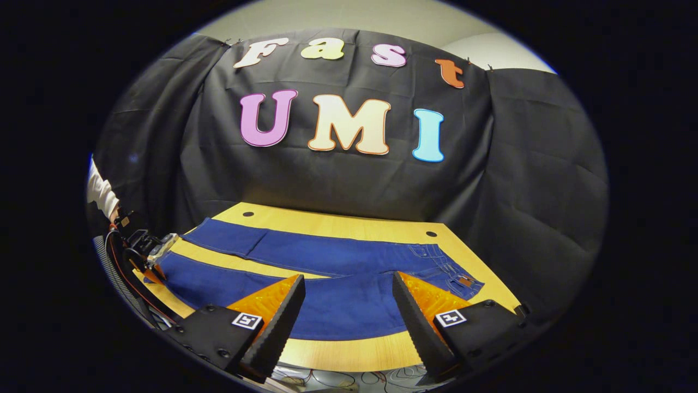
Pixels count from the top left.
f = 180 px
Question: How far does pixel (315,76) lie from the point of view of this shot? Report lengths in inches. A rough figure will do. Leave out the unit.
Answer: 23

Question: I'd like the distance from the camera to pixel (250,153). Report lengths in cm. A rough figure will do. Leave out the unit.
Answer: 69

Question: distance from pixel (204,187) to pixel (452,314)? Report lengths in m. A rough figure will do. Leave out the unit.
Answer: 1.08

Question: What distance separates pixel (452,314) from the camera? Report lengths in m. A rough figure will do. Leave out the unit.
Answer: 0.07

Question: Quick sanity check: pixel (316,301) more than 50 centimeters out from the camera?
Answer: No

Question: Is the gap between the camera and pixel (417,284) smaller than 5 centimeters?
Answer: No

